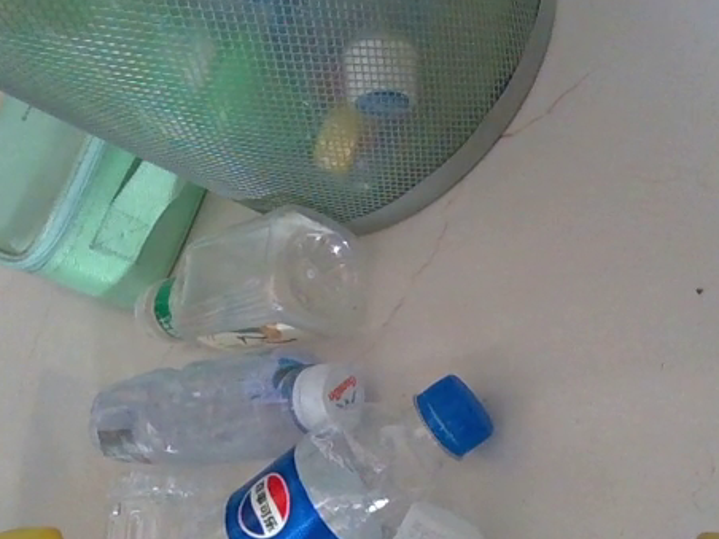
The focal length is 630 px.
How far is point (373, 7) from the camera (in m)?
0.224
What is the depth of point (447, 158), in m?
0.297
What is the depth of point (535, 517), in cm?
24.2
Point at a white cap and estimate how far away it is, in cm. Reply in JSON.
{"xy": [433, 538], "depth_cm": 22.1}
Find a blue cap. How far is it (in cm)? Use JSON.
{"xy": [455, 417], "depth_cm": 24.2}
